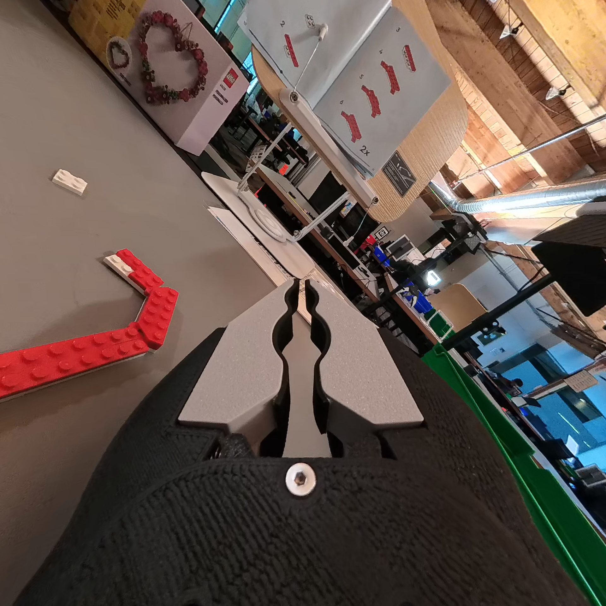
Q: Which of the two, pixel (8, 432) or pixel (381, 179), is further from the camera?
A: Pixel (381, 179) is farther.
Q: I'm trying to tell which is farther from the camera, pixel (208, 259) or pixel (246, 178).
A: The farther one is pixel (246, 178).
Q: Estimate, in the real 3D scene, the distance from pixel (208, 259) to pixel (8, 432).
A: Straight line: 0.189 m.
